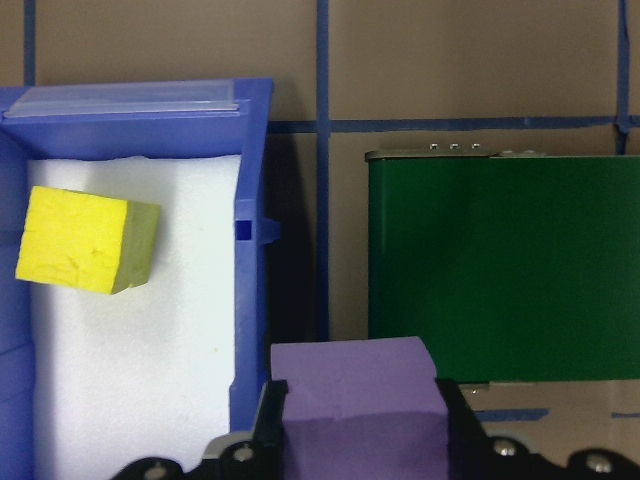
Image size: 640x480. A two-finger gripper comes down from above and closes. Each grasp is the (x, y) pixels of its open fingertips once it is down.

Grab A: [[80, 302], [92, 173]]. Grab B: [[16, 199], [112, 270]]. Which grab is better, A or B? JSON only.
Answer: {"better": "A", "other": "finger_hits_object"}

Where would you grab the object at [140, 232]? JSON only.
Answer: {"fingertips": [[79, 291], [96, 186]]}

